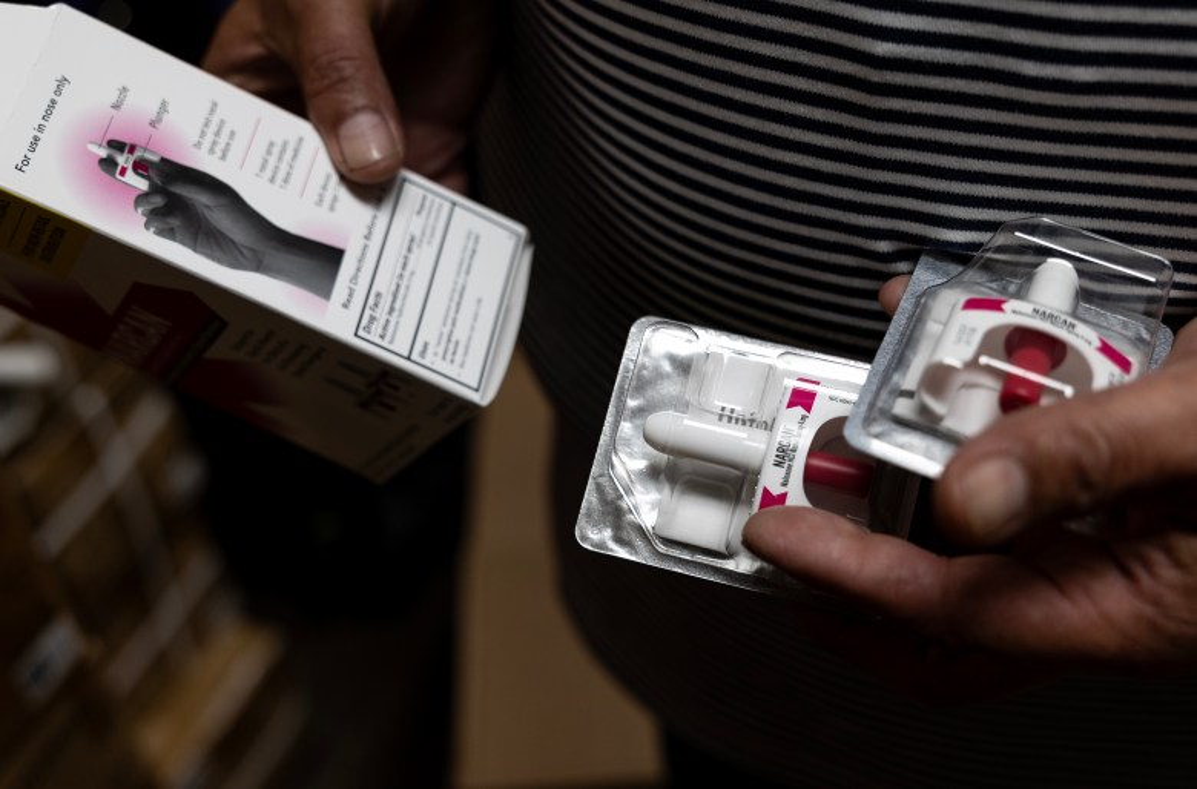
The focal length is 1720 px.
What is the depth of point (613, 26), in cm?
45.3
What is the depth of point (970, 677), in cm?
46.3
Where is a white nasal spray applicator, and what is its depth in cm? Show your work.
Pixel: (749, 450)
Edge pixels: (645, 425), (870, 479)
Size in pixels = sqrt((870 - 645)**2 + (479 - 425)**2) = 231 px
Physical size ~ 6.1 cm
Depth = focal length * physical size / size in pixels = 1720 * 6.1 / 231 = 45.4 cm
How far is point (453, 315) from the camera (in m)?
0.496
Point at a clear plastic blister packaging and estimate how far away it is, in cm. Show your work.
Pixel: (728, 453)
Edge pixels: (596, 459), (912, 475)
Size in pixels = sqrt((912 - 596)**2 + (475 - 459)**2) = 316 px
Physical size ~ 8.4 cm
Depth = focal length * physical size / size in pixels = 1720 * 8.4 / 316 = 45.7 cm
